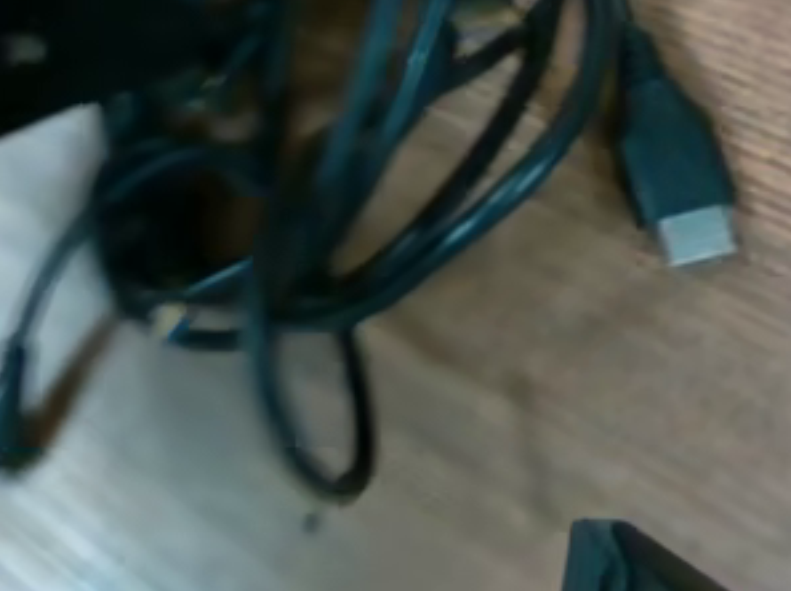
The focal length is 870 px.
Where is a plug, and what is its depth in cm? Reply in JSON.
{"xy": [672, 163], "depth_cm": 18.4}
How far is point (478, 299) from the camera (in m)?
0.21
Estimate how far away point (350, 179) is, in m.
0.18
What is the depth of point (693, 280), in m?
0.19
